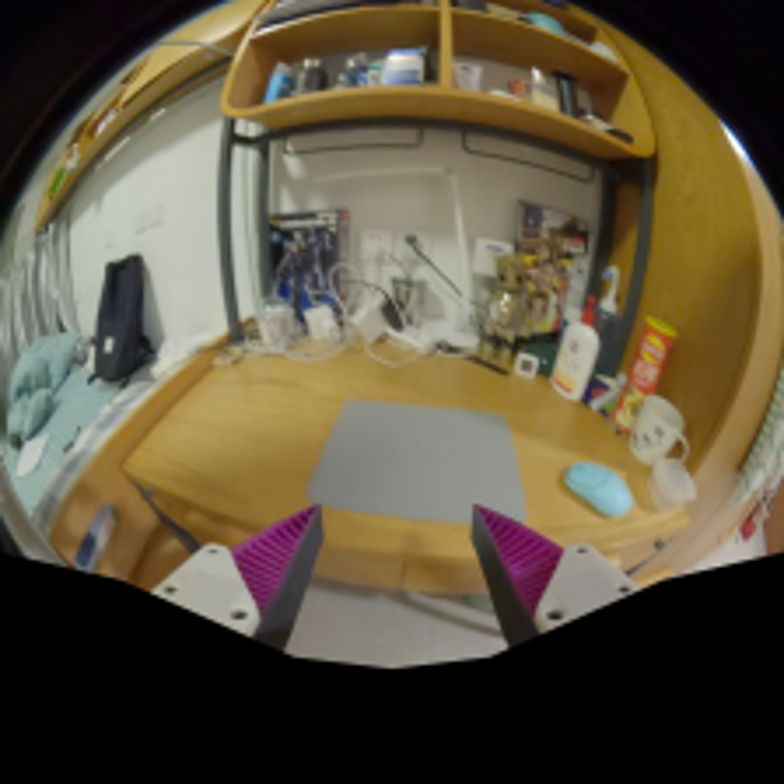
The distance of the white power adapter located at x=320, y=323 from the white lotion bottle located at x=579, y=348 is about 551 millimeters.
